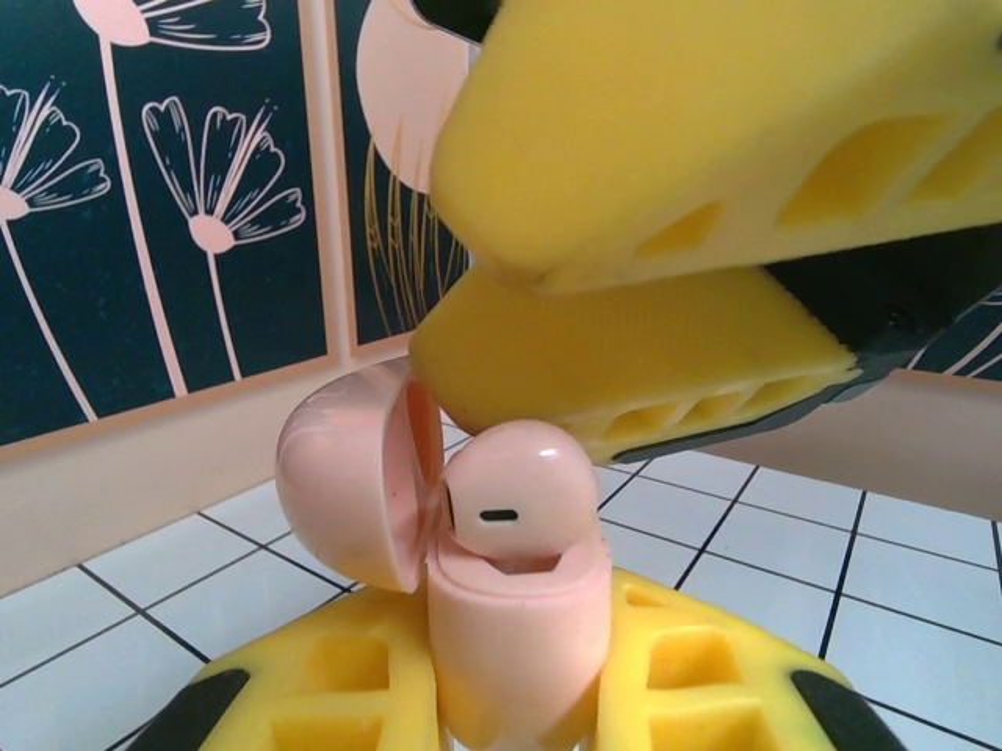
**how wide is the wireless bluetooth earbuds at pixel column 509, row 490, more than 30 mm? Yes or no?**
No.

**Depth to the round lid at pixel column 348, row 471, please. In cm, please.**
7.2 cm.

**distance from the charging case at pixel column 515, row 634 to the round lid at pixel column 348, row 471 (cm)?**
2.6 cm.

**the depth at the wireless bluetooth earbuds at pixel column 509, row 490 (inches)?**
2.6 in.

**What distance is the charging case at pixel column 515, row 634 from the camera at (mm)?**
67 mm.

